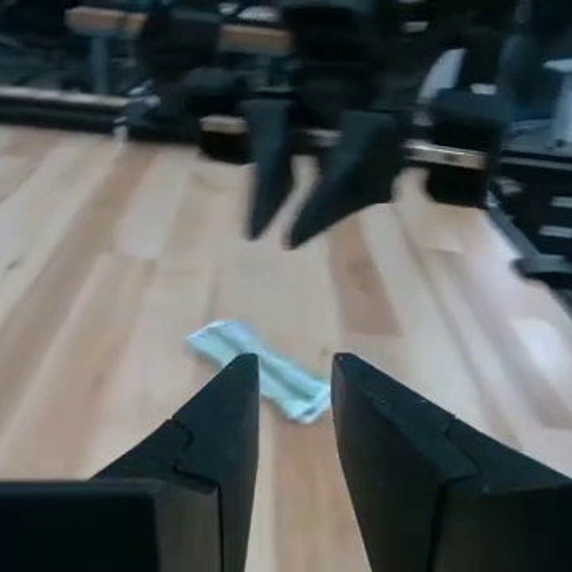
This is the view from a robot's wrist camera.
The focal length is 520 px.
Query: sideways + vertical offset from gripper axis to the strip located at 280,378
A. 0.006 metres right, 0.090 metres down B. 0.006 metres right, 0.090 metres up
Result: A
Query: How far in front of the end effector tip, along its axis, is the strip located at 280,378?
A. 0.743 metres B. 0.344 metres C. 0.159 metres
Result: C
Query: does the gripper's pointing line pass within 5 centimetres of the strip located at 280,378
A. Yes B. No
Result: B
